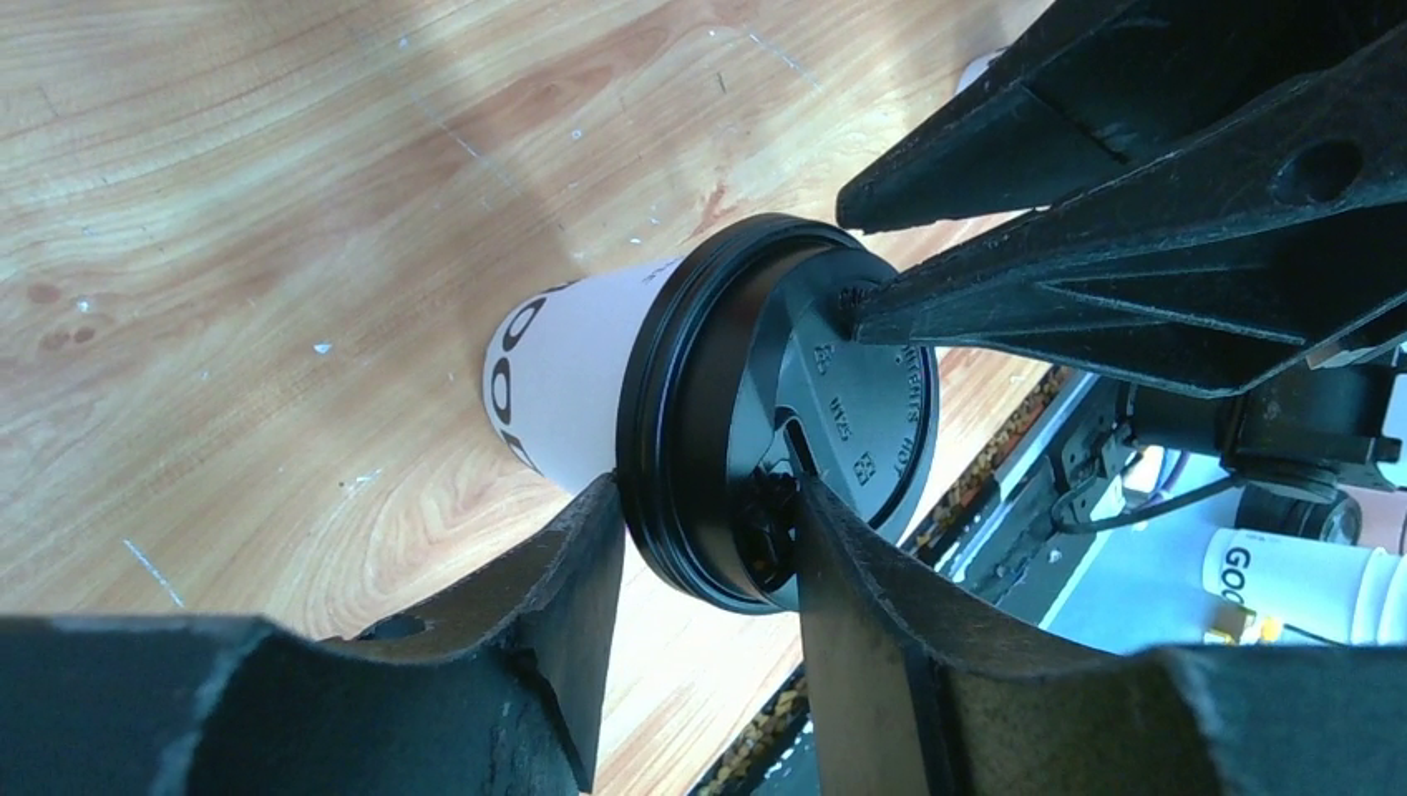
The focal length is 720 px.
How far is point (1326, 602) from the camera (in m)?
0.579
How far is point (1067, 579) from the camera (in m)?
0.484
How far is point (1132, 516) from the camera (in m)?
0.440
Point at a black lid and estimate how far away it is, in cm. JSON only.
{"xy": [759, 398], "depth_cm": 13.6}
